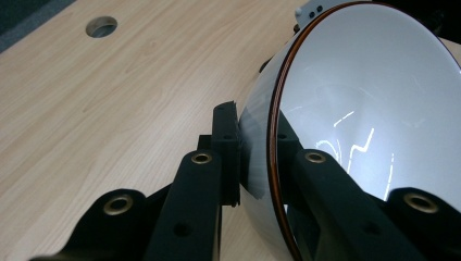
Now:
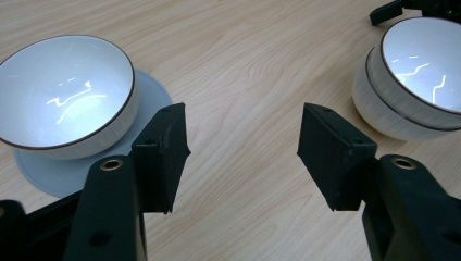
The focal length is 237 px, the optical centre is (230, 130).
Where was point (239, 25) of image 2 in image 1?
[112, 138]
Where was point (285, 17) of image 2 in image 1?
[165, 105]
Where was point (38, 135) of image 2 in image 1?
out of view
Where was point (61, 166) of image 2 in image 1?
out of view
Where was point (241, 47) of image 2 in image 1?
[118, 171]
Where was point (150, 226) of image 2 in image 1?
out of view
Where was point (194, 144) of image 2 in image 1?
out of view
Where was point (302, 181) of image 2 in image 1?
out of view
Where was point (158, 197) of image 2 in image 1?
on the gripper
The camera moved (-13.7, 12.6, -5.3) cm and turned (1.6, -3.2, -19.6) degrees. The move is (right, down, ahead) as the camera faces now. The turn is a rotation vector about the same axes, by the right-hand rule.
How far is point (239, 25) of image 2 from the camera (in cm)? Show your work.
Match in image 1: (112, 138)
Lens distortion: small
With the camera's turn undone = (112, 138) rotated by (-1.6, 3.2, 19.6) degrees = (131, 107)
Shift in x = 131 - 239 = -108 px
Pixels from centre = 131 - 230 = -99 px
Depth = (focal length · move right - pixels from centre · move ahead) / shift = (237 · (-13.7) - (-99) · (-5.3)) / (-108) = (-3246.9 - 524.7) / (-108) = -3771.6 / (-108) = 34.9 cm
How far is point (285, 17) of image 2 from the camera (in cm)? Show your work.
Match in image 1: (165, 105)
Lens distortion: small
With the camera's turn undone = (165, 105) rotated by (-1.6, 3.2, 19.6) degrees = (190, 94)
Shift in x = 190 - 285 = -95 px
Pixels from centre = 190 - 230 = -40 px
Depth = (focal length · move right - pixels from centre · move ahead) / shift = (237 · (-13.7) - (-40) · (-5.3)) / (-95) = (-3246.9 - 212) / (-95) = -3458.9 / (-95) = 36.4 cm
